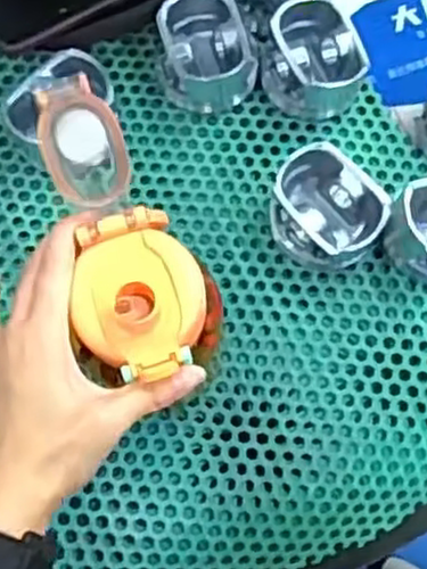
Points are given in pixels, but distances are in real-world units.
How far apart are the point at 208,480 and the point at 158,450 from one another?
3.8cm

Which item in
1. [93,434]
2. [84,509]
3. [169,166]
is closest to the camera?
[93,434]

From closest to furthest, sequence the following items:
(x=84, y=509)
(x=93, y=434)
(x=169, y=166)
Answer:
(x=93, y=434) → (x=84, y=509) → (x=169, y=166)

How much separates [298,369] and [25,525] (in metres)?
0.23

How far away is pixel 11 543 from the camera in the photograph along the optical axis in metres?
0.38

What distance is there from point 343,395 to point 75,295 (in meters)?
0.21

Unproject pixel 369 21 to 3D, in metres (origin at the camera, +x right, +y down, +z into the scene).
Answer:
(0.122, -0.205, 0.643)

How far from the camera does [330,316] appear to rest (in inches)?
21.97

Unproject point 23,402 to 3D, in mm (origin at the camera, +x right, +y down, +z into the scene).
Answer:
(-91, 56, 399)

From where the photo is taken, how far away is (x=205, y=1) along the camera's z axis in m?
0.58

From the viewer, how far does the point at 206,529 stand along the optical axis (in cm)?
53.1

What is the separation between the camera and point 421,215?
1.835 ft

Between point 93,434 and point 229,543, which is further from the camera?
point 229,543

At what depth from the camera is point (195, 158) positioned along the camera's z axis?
0.59m

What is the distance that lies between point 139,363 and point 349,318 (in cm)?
19.7

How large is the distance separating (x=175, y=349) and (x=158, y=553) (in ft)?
0.59

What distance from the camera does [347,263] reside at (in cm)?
56.5

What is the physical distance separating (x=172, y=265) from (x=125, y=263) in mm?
24

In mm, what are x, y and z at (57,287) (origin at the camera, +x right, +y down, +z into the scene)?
(-77, 1, 412)

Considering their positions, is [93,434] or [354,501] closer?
[93,434]

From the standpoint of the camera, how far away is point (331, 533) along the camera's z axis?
0.55m

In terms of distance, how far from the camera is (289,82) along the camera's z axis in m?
0.58

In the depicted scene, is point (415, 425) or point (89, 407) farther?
point (415, 425)
